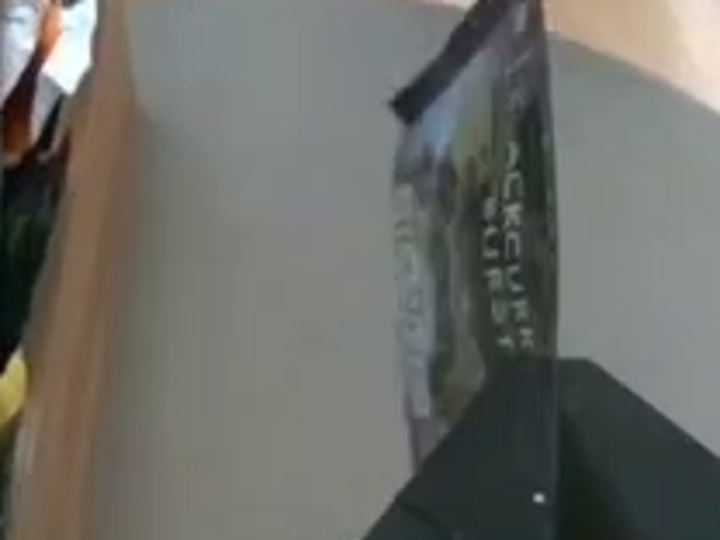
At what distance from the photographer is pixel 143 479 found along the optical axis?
0.27 metres

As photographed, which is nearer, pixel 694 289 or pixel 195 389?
pixel 195 389

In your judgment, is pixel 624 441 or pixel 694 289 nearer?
pixel 624 441

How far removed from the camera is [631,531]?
2.87 inches

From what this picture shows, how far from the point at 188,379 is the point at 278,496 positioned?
0.141 ft

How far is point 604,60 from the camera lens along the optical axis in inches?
15.34

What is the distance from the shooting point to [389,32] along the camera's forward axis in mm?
399

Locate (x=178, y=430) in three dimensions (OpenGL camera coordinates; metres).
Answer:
(-0.044, -0.040, -0.285)

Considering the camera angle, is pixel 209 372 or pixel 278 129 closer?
pixel 209 372

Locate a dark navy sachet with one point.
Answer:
(475, 212)

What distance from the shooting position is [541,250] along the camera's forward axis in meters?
0.12

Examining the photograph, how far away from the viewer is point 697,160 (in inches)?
13.95

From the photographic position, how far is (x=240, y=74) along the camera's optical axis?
0.38 meters

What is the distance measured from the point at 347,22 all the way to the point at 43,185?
178 mm

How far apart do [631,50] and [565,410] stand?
0.33 meters

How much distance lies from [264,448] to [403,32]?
0.18 m

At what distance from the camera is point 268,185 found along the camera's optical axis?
1.132ft

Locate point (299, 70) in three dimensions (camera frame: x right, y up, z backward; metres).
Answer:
(-0.020, 0.068, -0.385)
